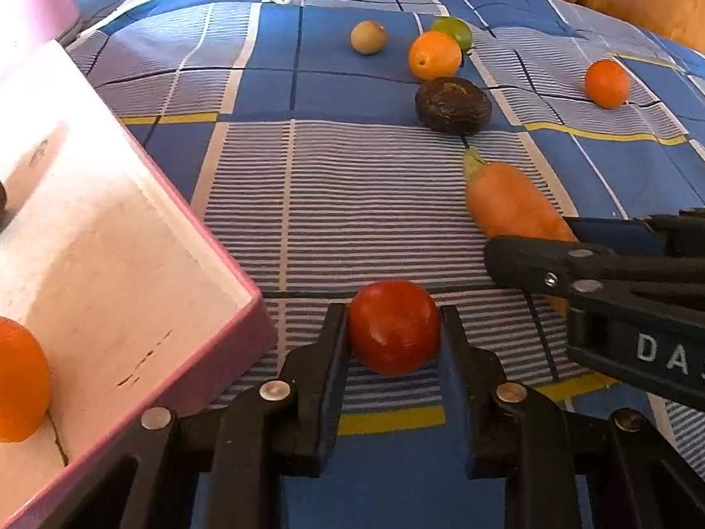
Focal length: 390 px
Scanning the photo bottom row first and moving up, which gets encountered earlier, the dark avocado or the red tomato at pixel (x=392, y=316)?
Answer:
the red tomato
With the camera held level facing north, which way from centre lies the pink-edged box at pixel (x=142, y=314), east or west?
Answer:
west
Splitting the image down the middle, would the left piece hold less or more of the pink-edged box at pixel (x=142, y=314) than the right piece?
Answer:
more
Under the convention that brightness falls off with distance from the lens in a depth image, which object shows up more dimly, the dark avocado or the red tomato at pixel (x=392, y=316)?
Answer:
the dark avocado
